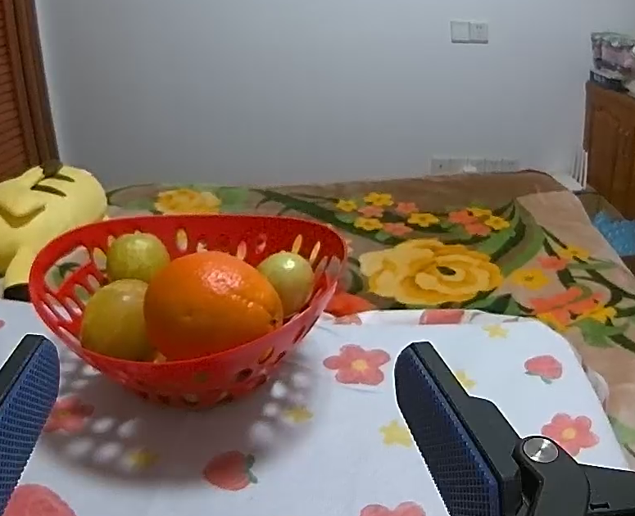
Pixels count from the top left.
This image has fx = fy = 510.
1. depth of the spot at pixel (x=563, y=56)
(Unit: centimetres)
197.7 centimetres.
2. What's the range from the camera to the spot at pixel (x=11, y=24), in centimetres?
104.8 centimetres.
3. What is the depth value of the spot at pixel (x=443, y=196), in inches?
56.9 inches.
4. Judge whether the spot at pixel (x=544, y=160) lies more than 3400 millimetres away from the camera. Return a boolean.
False
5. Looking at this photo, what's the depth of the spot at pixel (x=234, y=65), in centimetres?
207.4 centimetres.
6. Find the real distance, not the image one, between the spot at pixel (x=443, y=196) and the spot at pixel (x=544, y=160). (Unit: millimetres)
1097 millimetres.
